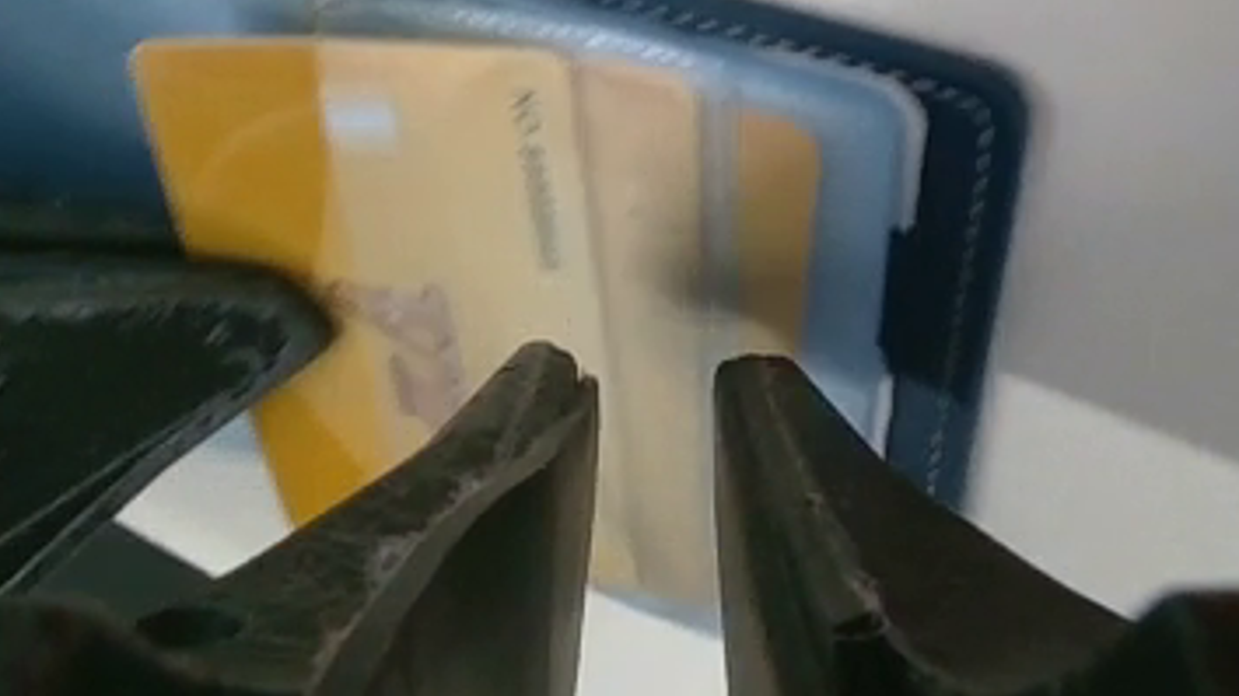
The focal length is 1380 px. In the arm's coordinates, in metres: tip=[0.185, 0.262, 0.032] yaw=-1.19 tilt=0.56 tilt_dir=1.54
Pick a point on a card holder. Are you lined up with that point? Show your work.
Card holder: at (943, 260)
Spot straight below the gripper: (705, 301)
Error right in the image ≈ 0.024 m
Error up in the image ≈ 0.012 m
Image right, in the arm's axes = (cos(yaw), sin(yaw)) = (cos(-1.19), sin(-1.19)) = (0.372, -0.928)
Image up, in the arm's axes = (-sin(yaw), cos(yaw)) = (0.928, 0.372)
Move = error right × image right + error up × image up = 0.024 × (0.372, -0.928) + 0.012 × (0.928, 0.372) = (0.020, -0.018) m
Goal = tip + move = (0.185, 0.262) + (0.020, -0.018) = (0.205, 0.244) m
Length of the move = √(0.020² + (-0.018)²) = 0.027 m
Lined up (within 0.02 m)? 0.027 ≥ 0.02, so no
